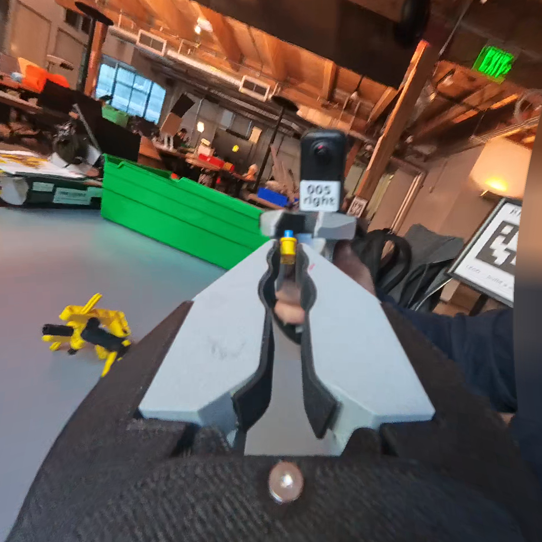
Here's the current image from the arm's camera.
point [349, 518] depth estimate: 1.8 inches.
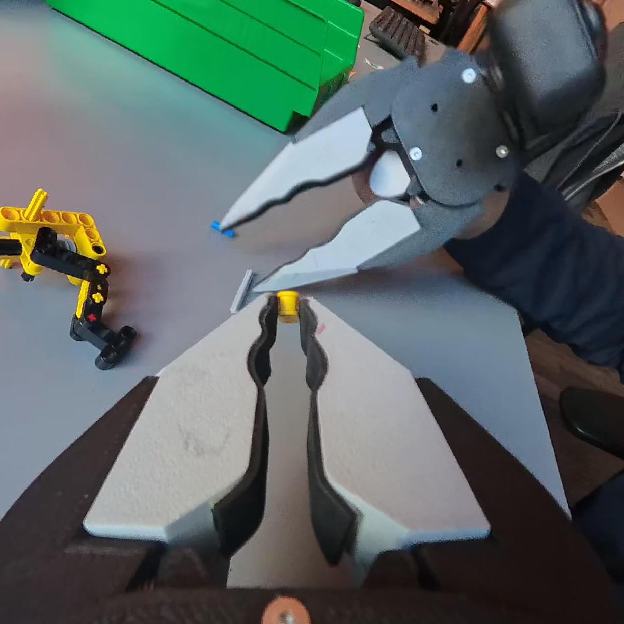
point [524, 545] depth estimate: 2.4 inches.
